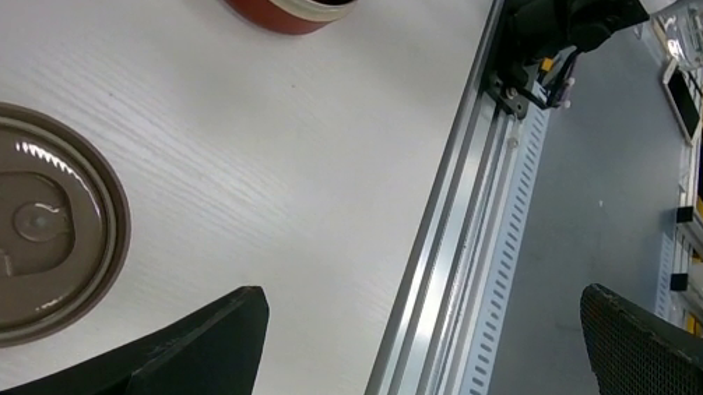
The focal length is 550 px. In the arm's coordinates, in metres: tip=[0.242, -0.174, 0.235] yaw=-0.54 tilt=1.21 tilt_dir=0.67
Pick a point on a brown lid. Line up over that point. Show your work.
Brown lid: pixel (42, 200)
Going straight down, the gripper lands at: (153, 318)
Gap right in the picture ≈ -0.062 m
Gap up in the picture ≈ 0.059 m
Picture right, in the arm's axes = (cos(yaw), sin(yaw)) = (cos(-0.54), sin(-0.54)) = (0.858, -0.514)
Picture up, in the arm's axes = (-sin(yaw), cos(yaw)) = (0.514, 0.858)
Move = gap right × picture right + gap up × picture up = -0.062 × (0.858, -0.514) + 0.059 × (0.514, 0.858) = (-0.023, 0.082) m
Target = tip + move = (0.242, -0.174) + (-0.023, 0.082) = (0.219, -0.092) m
Length of the move = √((-0.023)² + 0.082²) = 0.085 m
Lined up to begin with (within 0.02 m)? 0.085 ≥ 0.02, so no
